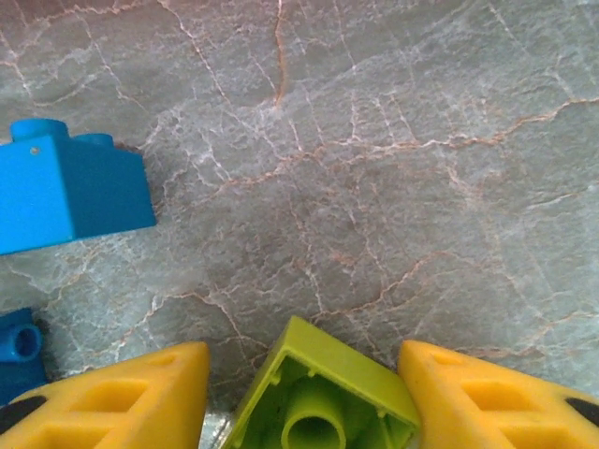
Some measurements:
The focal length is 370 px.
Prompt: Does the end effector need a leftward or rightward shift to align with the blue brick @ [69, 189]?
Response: left

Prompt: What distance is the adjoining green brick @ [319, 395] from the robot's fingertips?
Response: 1.5 cm

